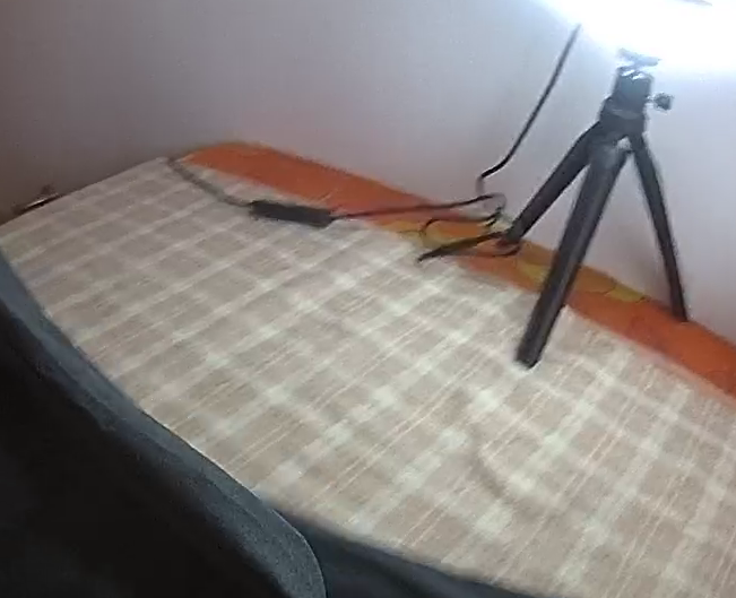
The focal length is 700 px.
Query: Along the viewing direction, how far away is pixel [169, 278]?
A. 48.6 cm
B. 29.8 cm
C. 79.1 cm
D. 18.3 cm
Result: A.
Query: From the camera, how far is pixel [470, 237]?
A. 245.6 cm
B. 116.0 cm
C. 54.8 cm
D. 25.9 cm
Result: C.
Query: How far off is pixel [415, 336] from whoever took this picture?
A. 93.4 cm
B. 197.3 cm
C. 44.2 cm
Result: C.
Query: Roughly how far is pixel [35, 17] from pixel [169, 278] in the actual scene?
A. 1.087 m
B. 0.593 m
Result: B.
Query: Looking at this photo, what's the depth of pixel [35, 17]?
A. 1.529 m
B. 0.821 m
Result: B.
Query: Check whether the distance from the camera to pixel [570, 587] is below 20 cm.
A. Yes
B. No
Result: B.
